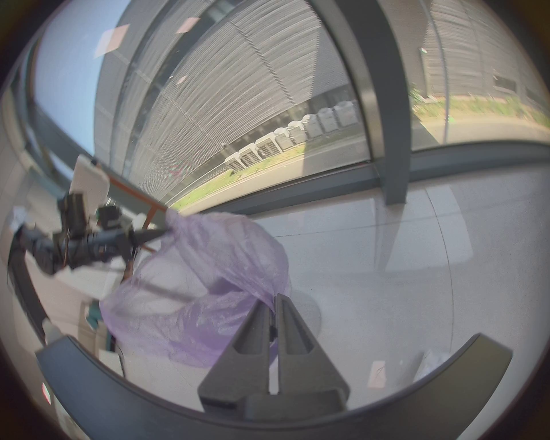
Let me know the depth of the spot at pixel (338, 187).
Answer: 48.3 cm
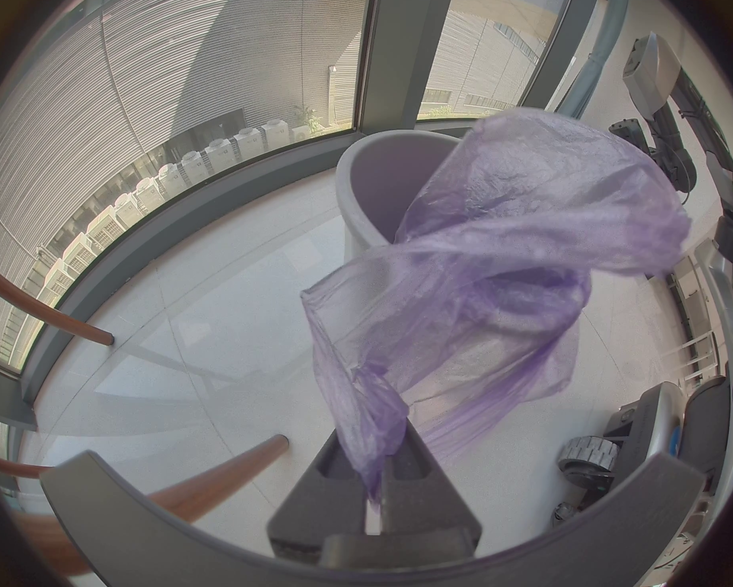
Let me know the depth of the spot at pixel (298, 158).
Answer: 42.9 cm
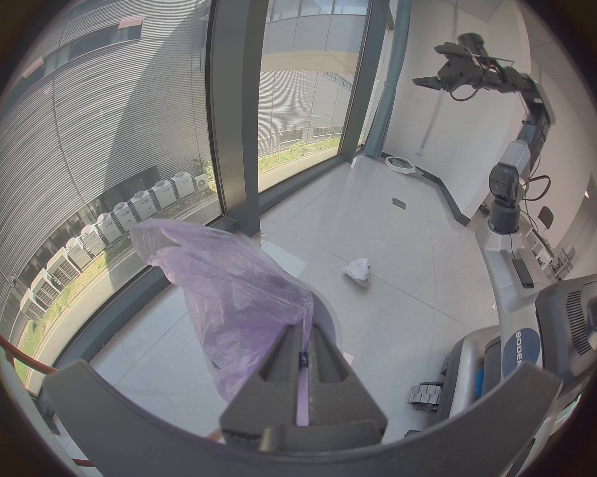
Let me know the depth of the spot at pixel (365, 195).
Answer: 110.1 cm
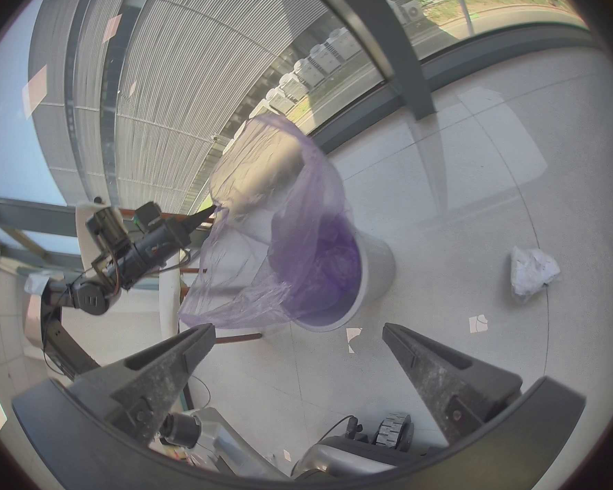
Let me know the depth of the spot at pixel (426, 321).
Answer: 36.6 cm
